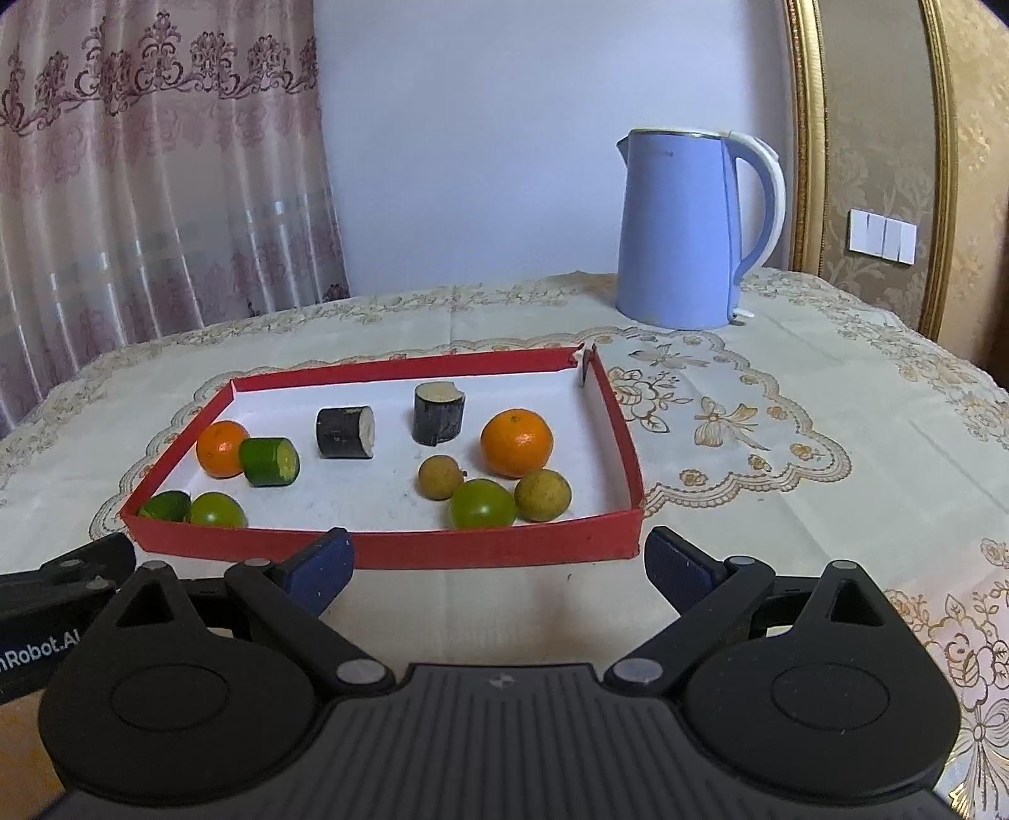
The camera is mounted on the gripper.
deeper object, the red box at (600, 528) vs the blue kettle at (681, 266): blue kettle
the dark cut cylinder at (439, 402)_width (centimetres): 3.3
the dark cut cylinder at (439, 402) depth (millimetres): 314
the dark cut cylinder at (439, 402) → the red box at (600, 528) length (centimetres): 14.7
